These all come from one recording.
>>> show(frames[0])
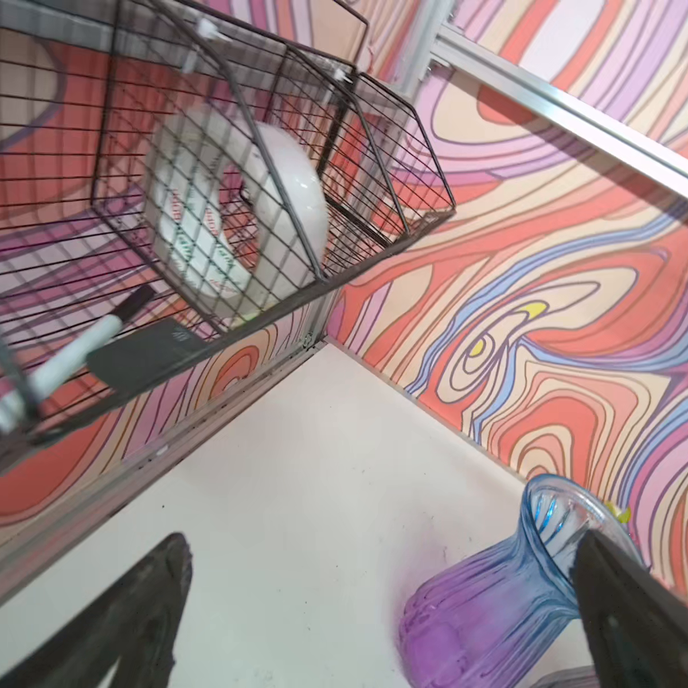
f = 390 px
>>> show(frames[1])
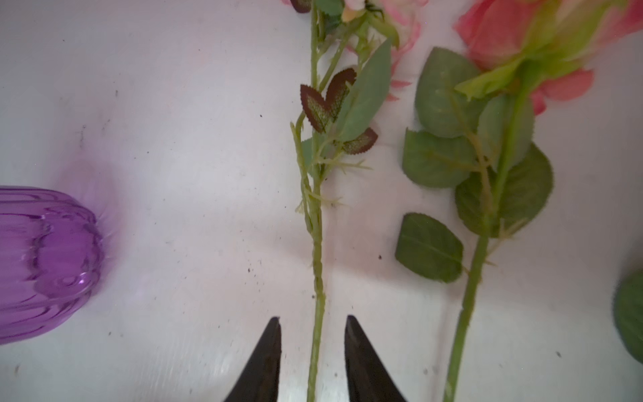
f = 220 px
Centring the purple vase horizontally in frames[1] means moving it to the right.
